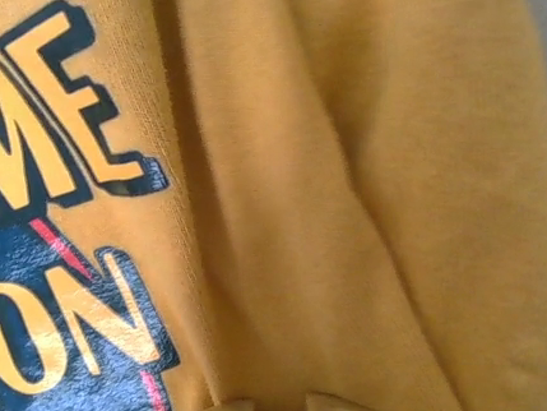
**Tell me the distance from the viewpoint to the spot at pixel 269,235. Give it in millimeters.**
89

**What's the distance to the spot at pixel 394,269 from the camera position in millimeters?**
84

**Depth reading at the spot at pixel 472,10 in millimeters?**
73

